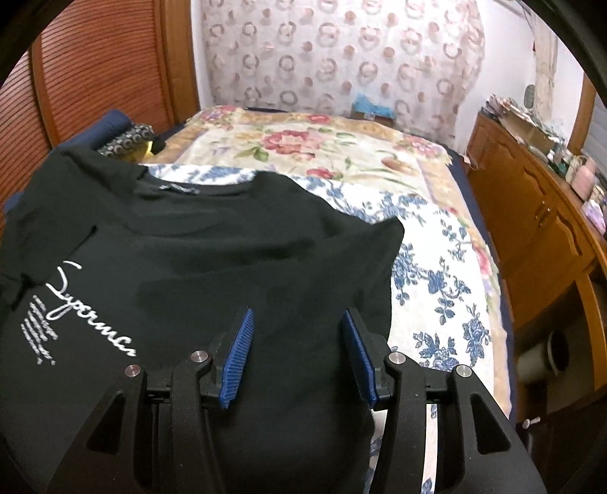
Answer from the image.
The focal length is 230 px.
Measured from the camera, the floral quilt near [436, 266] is 17.2 cm away.
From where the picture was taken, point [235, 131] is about 101.6 cm away.
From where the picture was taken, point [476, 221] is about 64.2 cm away.
